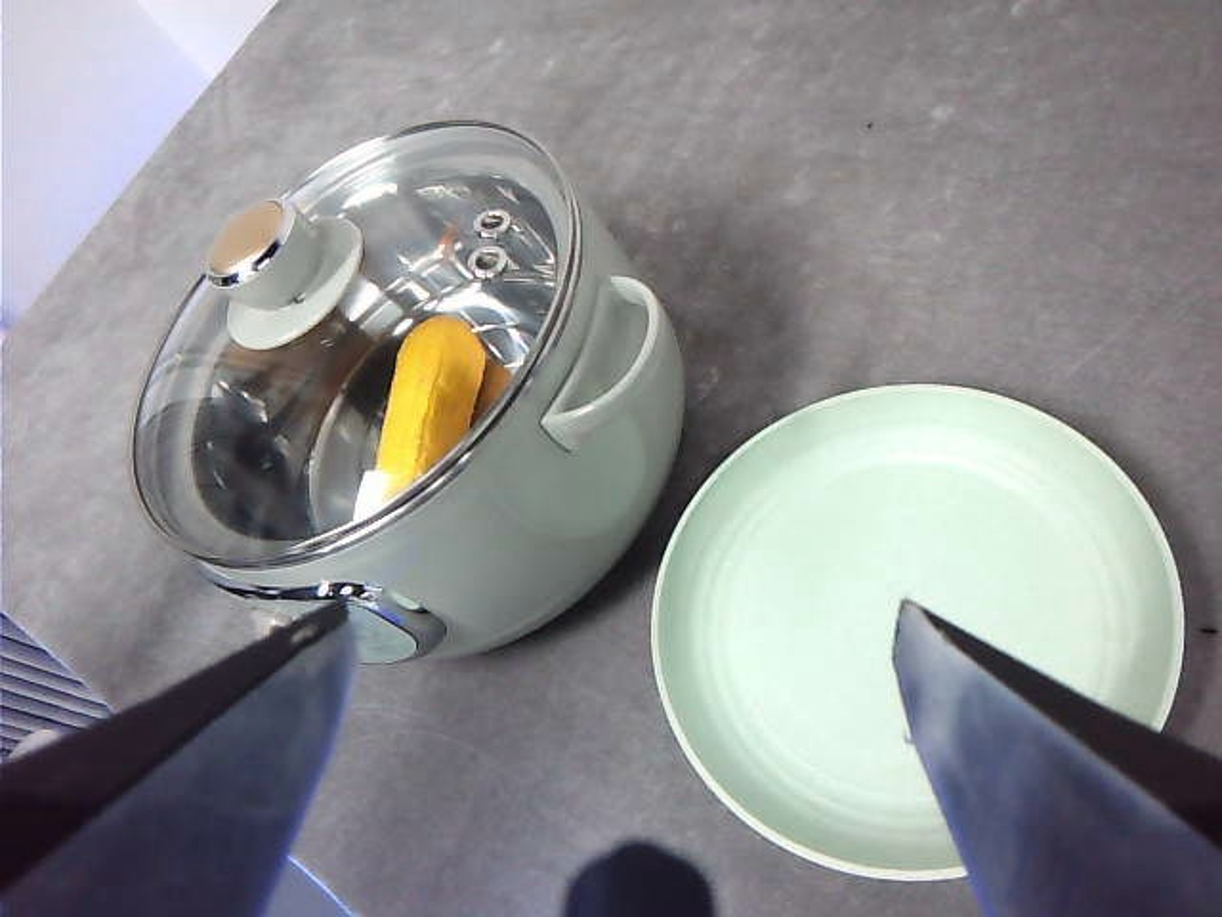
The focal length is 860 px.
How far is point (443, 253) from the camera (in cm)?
48.6
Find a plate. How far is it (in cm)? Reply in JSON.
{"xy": [948, 497], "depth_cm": 37.3}
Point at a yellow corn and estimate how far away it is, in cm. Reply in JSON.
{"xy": [440, 363], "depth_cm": 43.1}
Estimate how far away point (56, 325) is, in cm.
86.6
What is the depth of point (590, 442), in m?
0.358
